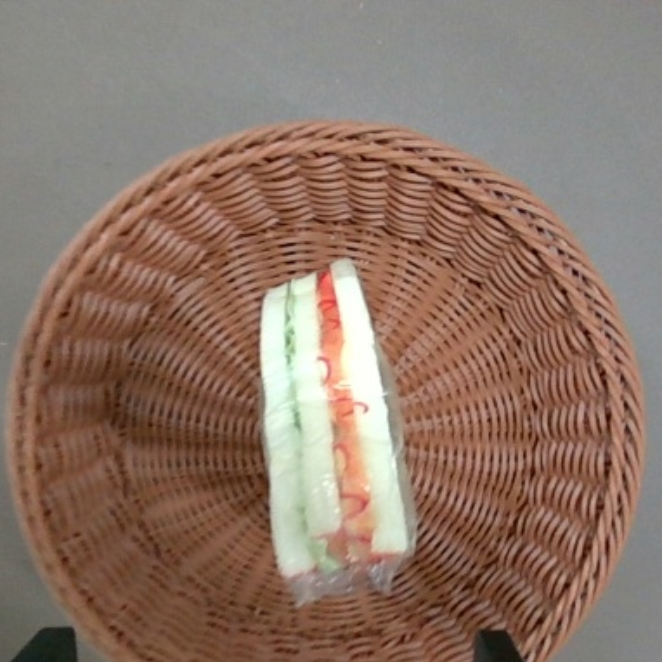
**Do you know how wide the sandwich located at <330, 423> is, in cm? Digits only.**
5.4

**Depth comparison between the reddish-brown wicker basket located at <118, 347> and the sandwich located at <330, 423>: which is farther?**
reddish-brown wicker basket

